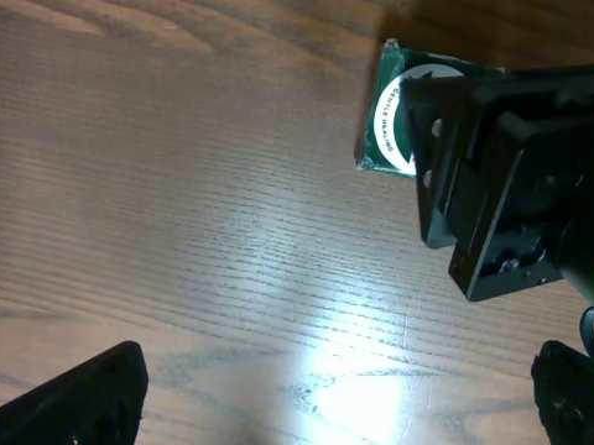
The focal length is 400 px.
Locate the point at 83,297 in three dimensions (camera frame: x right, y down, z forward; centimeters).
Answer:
(-14.0, 5.0, 28.0)

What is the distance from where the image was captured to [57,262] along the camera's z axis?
27.4 cm

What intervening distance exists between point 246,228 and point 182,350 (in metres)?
0.102

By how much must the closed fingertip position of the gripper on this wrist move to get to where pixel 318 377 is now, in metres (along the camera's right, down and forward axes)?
(0.007, 0.073, 0.182)

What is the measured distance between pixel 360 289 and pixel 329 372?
6.6 centimetres

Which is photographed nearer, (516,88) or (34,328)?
(516,88)

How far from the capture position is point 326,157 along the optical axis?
0.233 m

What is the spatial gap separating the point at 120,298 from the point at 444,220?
0.732 ft

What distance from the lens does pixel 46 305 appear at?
0.934 feet

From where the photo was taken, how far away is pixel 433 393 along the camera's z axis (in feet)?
0.885

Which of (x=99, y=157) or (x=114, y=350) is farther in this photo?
(x=99, y=157)

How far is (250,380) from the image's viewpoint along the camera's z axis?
28.4cm

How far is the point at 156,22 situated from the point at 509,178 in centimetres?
20.4

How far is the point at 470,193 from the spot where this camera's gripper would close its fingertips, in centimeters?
6.5

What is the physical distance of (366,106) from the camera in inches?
8.75

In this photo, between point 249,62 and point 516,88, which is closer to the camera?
point 516,88

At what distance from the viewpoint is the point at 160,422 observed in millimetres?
303

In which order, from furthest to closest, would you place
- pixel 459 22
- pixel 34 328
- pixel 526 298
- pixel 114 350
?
pixel 34 328, pixel 526 298, pixel 459 22, pixel 114 350

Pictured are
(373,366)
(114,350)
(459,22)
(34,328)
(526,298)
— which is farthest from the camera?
(34,328)

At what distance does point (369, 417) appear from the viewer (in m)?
0.281

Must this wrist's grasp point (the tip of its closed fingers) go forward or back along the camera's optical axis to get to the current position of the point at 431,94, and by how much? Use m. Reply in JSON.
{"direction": "forward", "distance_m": 0.043}

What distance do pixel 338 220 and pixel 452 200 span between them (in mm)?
118

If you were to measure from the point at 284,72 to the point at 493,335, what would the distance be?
21.0 cm

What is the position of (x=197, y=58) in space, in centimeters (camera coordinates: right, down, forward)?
(-5.4, -9.0, 22.7)

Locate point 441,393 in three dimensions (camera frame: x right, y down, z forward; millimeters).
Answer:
(100, 119, 269)

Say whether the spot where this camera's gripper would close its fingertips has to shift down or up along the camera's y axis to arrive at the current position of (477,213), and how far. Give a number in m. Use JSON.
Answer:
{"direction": "up", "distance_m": 0.037}

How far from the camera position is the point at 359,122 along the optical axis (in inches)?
8.87
